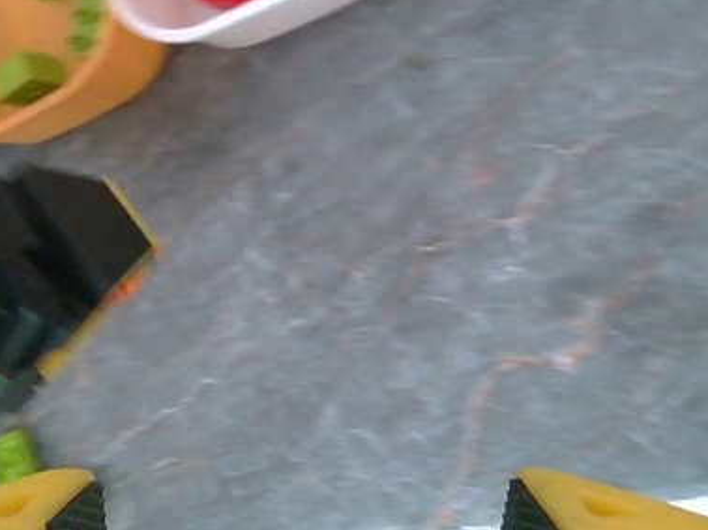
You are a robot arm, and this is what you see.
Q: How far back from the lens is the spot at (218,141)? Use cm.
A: 39.9 cm.
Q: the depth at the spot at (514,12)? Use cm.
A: 33.8 cm.
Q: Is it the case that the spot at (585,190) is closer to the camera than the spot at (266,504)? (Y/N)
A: Y.
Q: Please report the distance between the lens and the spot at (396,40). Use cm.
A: 35.9 cm.
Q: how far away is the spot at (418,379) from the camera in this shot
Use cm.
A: 36.2 cm.
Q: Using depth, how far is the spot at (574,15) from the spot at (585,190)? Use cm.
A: 7.8 cm.
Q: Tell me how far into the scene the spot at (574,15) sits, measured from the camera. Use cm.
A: 32.9 cm.
